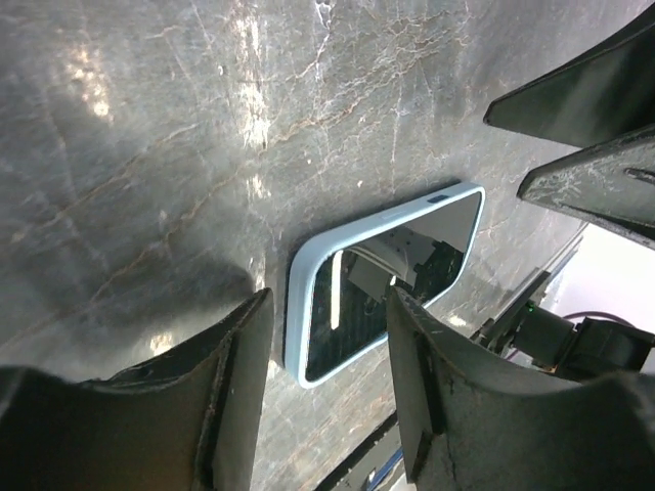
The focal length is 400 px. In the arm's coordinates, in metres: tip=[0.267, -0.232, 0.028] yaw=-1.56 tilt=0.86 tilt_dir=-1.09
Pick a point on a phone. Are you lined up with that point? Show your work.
Phone: at (412, 246)
Spot straight below the gripper: (312, 287)
Error right in the picture ~ 0.070 m
Error up in the picture ~ -0.012 m (measured parallel to the ground, though from here the point appears above the landing spot)
Picture right, in the arm's axes = (cos(yaw), sin(yaw)) = (cos(-1.56), sin(-1.56)) = (0.011, -1.000)
Picture up, in the arm's axes = (-sin(yaw), cos(yaw)) = (1.000, 0.011)
Move = error right * picture right + error up * picture up = 0.070 * (0.011, -1.000) + (-0.012) * (1.000, 0.011) = (-0.011, -0.070) m
Goal = tip + move = (0.267, -0.232) + (-0.011, -0.070) = (0.256, -0.302) m
Distance to move = sqrt((-0.011)**2 + (-0.070)**2) = 0.071 m
Lined up (within 0.02 m)? 0.071 >= 0.02, so no
